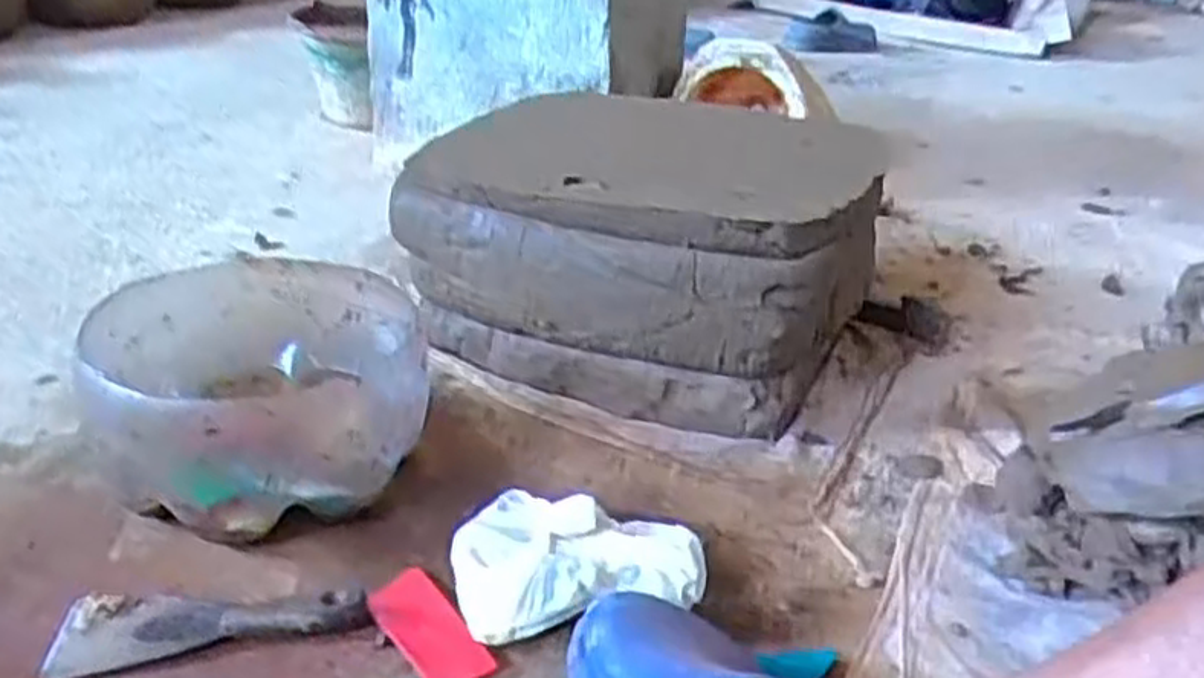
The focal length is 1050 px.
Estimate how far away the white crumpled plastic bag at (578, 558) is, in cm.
70.1
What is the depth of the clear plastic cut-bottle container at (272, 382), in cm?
81.3
